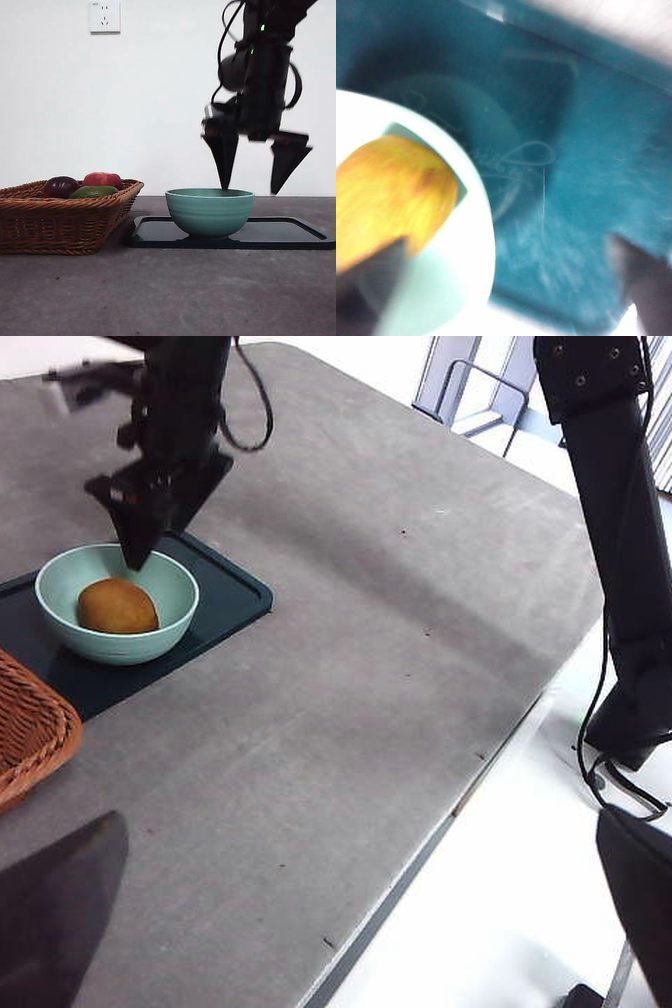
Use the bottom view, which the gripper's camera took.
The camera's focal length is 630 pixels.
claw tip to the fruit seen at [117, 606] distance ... 44.3 centimetres
